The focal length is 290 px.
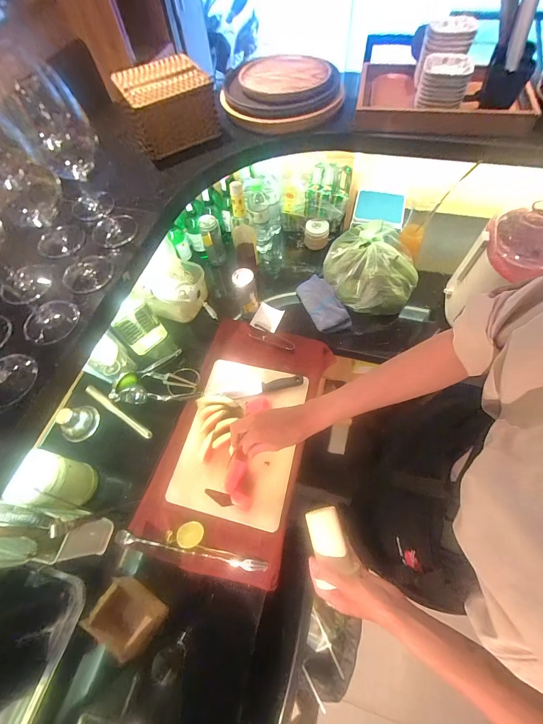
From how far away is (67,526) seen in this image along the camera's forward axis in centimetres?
46.0

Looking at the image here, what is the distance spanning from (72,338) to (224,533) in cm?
45.4

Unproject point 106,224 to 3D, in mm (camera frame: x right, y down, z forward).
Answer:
(-298, -249, 533)

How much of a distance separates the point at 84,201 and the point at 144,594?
0.73 meters

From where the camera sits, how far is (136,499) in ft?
2.32

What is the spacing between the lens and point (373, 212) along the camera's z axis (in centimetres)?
111.8

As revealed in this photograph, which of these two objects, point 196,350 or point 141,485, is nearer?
point 141,485

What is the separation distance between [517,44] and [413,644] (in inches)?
38.49

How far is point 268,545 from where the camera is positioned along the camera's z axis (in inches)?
22.60

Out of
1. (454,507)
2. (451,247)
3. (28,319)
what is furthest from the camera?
(451,247)

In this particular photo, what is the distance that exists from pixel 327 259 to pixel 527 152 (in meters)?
0.44

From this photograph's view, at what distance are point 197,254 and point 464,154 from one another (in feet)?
2.32

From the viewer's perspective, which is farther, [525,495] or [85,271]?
[85,271]

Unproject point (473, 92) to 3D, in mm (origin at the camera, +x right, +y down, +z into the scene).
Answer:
(434, -578, 631)

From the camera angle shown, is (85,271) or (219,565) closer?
(85,271)

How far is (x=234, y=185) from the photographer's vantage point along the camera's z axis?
2.161 feet

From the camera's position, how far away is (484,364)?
36.3 centimetres

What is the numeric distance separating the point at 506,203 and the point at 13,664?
1.45 m

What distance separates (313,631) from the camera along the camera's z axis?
791mm

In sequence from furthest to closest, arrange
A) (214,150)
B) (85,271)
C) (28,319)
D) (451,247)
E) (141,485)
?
(451,247) → (141,485) → (214,150) → (85,271) → (28,319)

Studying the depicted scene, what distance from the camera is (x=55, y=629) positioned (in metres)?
0.51

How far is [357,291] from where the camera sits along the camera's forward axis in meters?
0.76

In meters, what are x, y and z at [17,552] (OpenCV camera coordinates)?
(-0.404, 0.302, 0.467)
